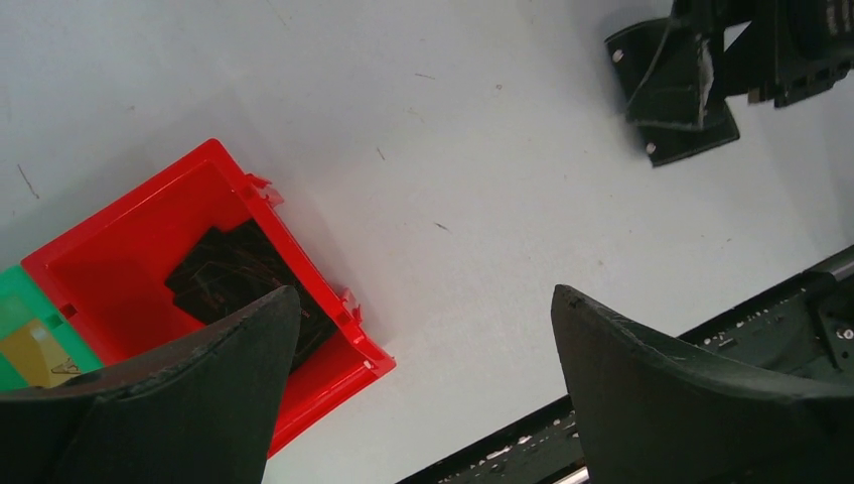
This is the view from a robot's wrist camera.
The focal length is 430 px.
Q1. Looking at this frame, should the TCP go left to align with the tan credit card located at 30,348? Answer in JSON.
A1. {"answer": true}

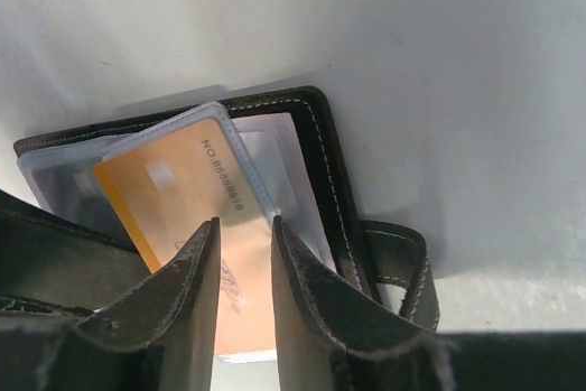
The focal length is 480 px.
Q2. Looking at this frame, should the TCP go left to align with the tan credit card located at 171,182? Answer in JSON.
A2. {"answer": true}

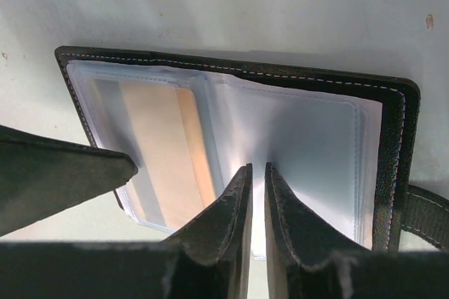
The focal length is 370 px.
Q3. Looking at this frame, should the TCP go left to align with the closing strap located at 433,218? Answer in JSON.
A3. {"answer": false}

